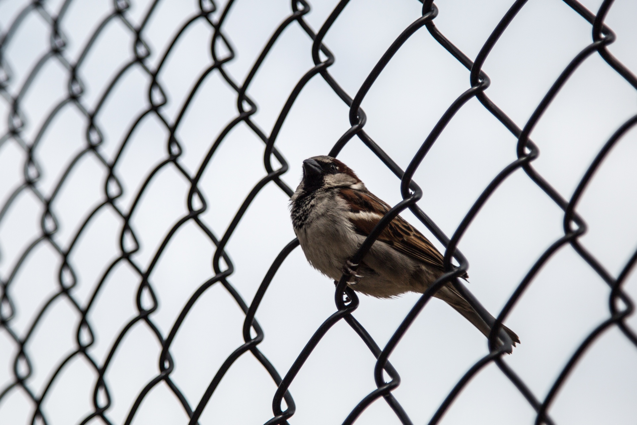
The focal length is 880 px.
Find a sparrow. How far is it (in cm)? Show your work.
Pixel: (347, 228)
Endpoints: (297, 188), (513, 345)
Size in pixels = sqrt((513 - 297)^2 + (345 - 188)^2) = 267 px
Real size ≈ 12.3 cm
Distance from the camera = focal length * real size / size in pixels = 880 * 12.3 / 267 = 40.5 cm
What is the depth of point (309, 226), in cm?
40.1
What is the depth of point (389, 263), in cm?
40.0
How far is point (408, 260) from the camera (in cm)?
40.8
